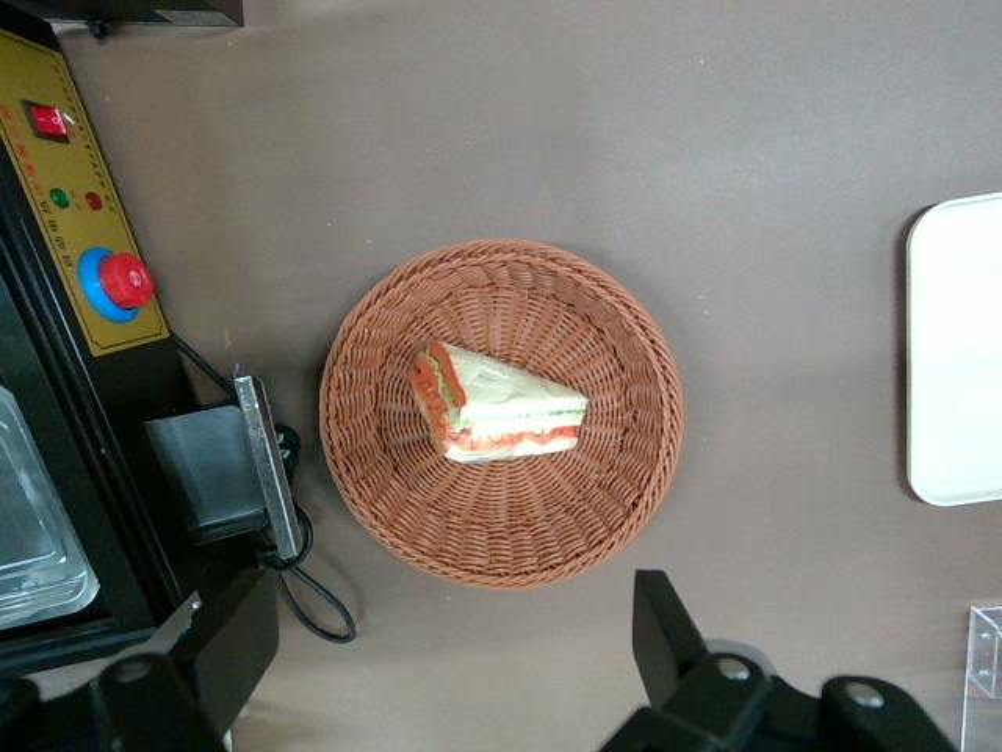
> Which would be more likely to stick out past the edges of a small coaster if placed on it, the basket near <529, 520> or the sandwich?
the basket
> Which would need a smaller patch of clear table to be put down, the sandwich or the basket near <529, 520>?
the sandwich
